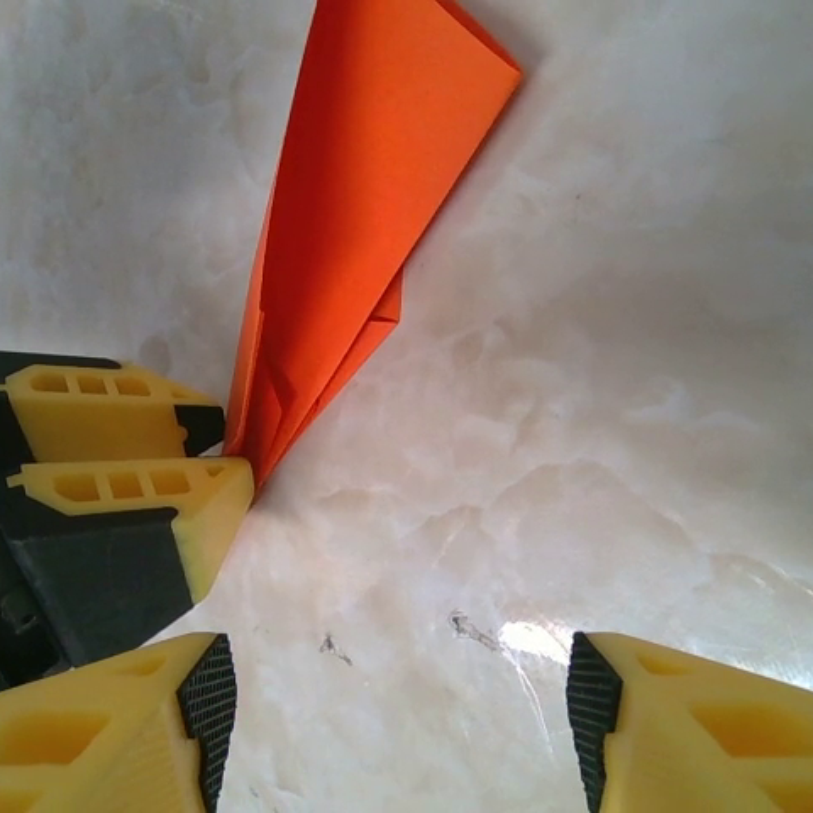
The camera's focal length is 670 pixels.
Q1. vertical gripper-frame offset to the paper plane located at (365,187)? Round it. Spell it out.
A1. Five centimetres up.

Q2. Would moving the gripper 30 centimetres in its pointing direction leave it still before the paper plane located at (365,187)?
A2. No.

